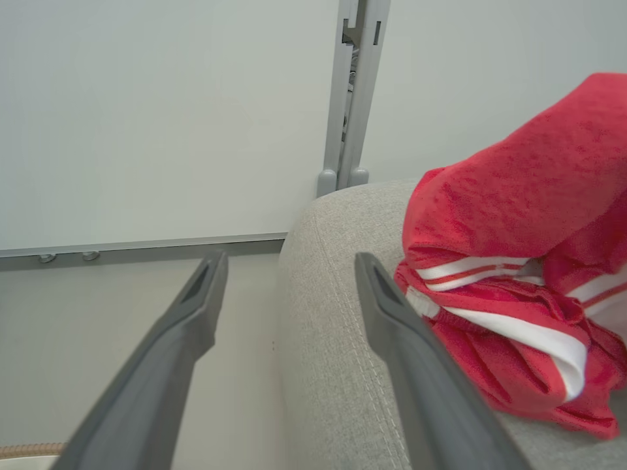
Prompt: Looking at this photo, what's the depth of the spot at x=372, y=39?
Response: 602mm

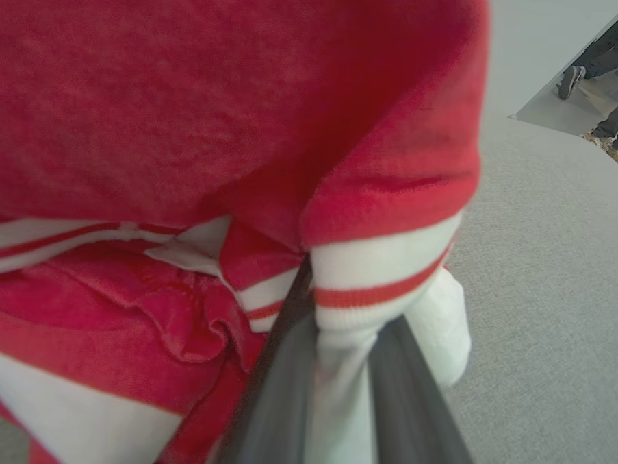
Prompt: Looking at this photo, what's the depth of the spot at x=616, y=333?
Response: 279mm

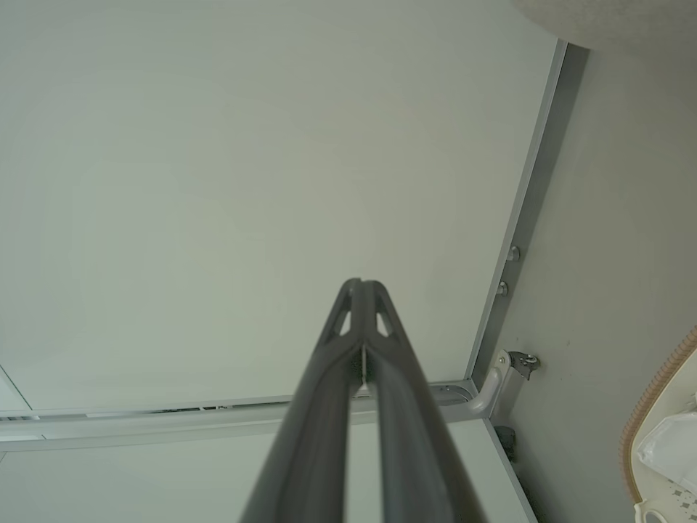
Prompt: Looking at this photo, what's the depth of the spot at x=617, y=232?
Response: 675mm

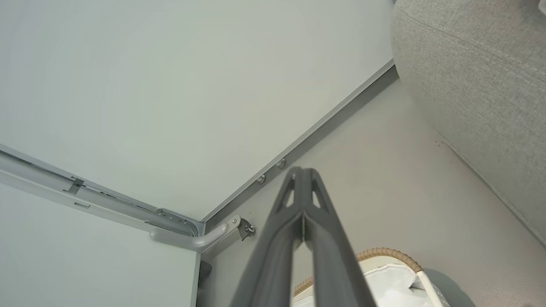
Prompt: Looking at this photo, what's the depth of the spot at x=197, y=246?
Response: 1034mm

